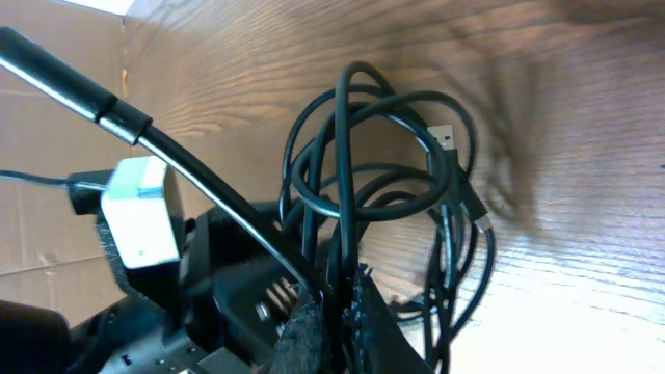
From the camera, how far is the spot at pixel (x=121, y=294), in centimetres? 85.7
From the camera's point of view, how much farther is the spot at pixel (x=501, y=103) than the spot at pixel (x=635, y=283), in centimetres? 4.1
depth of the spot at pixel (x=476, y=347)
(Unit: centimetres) 24.0
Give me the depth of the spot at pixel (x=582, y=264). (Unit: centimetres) 19.2
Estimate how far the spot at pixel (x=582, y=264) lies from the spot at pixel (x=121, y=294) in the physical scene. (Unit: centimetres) 97.9
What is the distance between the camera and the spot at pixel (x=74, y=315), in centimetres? 79.4
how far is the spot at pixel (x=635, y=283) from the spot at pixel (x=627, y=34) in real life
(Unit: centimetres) 12.9
